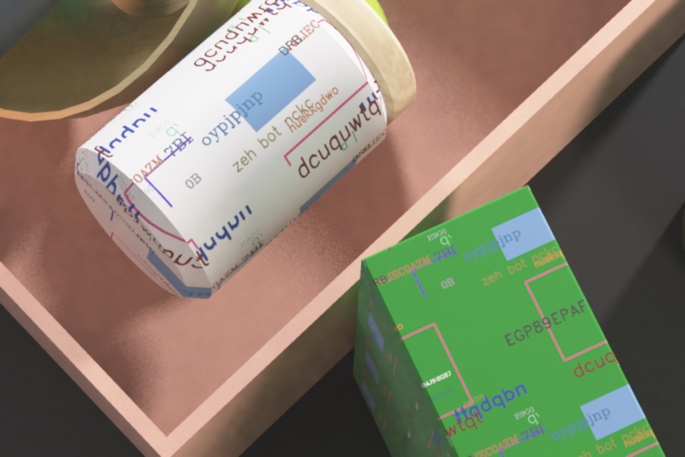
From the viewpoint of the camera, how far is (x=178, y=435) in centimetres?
67.4

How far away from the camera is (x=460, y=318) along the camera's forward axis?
0.607m

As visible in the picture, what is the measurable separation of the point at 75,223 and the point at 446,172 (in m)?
0.154

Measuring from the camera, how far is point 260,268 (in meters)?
0.809

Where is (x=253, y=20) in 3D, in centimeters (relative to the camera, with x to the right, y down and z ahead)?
(-3.1, -7.3, 69.8)

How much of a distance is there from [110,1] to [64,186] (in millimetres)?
78

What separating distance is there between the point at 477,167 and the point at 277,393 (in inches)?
4.68

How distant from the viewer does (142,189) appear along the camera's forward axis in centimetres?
66.5

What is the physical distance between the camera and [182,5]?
794mm

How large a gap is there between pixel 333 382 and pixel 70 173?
139mm

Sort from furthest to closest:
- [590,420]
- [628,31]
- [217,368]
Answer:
[217,368] > [628,31] > [590,420]

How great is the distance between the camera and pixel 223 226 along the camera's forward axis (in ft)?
2.214

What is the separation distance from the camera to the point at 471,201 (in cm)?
74.6

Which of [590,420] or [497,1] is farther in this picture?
[497,1]

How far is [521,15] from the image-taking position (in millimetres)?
838

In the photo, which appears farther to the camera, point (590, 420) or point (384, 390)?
point (384, 390)

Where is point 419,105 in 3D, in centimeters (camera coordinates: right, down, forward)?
(3.2, -5.1, 82.7)
